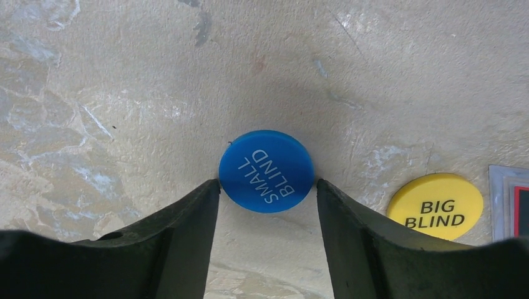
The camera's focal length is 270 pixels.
Measured from the camera, the yellow disc at (436, 205) is 14.8 cm away.
Relative to my fingers, the yellow disc at (436, 205) is on my right.
Looking down the gripper's axis, the fingertips are behind the blue disc at (265, 168) by 0.8 cm.
